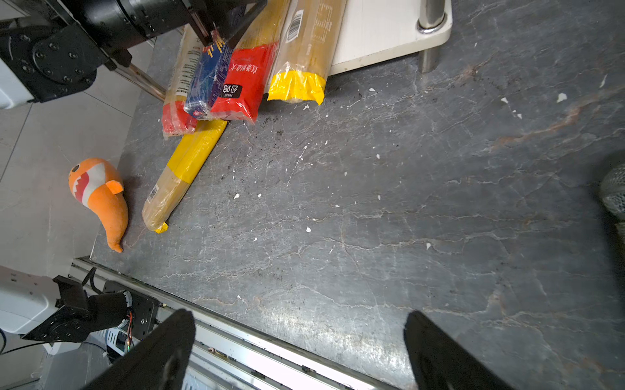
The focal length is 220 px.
Input: Compute the depth of the spot at (310, 205) in camera coordinates. In cm, please. A rough figure will do. Answer in JSON.
Output: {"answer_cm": 34}
Input: The spot at (73, 215) or the spot at (331, 47): which one is nearer the camera? Answer in JSON.
Output: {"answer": "spot at (331, 47)"}
Input: Find the distance between the spot at (536, 16) and the camera. In cm, please. A rough figure will do. Answer in JSON.
Output: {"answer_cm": 27}
Input: checking depth order, the spot at (467, 333) or the spot at (365, 169) nearer the camera? Answer in JSON.
Output: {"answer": "spot at (467, 333)"}
Input: What depth would a depth sensor at the camera report for the spot at (81, 69)? In cm, please. A rough figure will do. Answer in JSON.
Output: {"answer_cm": 23}
Input: Please give distance of the spot at (365, 169) from the spot at (467, 333). In cm, please. A rough figure will do. Answer in JSON.
Output: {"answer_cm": 21}
